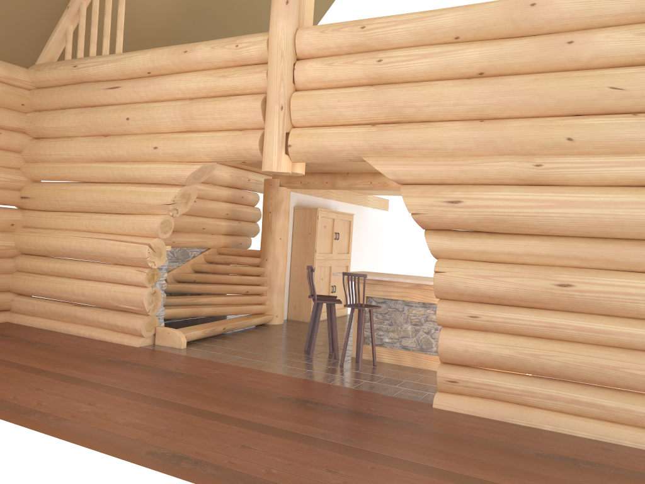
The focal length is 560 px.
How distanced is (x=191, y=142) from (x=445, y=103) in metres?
3.62

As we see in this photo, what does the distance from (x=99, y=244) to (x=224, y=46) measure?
11.7 ft

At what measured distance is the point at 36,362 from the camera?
6.99 meters

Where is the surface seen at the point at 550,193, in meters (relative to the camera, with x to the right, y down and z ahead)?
(2.33, -0.49, 5.70)

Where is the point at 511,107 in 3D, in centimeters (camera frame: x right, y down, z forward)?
(201, -143, 595)

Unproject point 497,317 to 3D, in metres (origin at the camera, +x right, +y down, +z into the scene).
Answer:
(1.85, 0.80, 5.91)

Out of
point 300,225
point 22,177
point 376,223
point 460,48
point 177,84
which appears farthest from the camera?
point 376,223

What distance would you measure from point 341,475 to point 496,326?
8.42 ft

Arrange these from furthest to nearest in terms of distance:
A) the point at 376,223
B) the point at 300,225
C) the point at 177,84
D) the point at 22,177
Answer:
the point at 376,223 > the point at 300,225 > the point at 22,177 > the point at 177,84

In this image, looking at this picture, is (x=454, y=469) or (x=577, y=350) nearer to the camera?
(x=454, y=469)

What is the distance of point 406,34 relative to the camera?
653cm

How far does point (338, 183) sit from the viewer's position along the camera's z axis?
1055 centimetres

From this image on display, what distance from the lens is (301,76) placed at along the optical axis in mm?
7183

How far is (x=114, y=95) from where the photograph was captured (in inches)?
345

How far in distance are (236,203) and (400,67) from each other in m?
6.52

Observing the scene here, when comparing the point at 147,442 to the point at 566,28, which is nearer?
the point at 147,442

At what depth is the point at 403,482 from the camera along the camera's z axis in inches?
163

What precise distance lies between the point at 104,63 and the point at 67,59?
1146 mm

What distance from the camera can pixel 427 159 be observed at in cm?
638

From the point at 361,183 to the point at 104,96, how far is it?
4590mm

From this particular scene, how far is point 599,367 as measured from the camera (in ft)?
17.8

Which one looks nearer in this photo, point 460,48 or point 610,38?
point 610,38

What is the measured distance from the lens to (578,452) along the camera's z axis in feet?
16.4
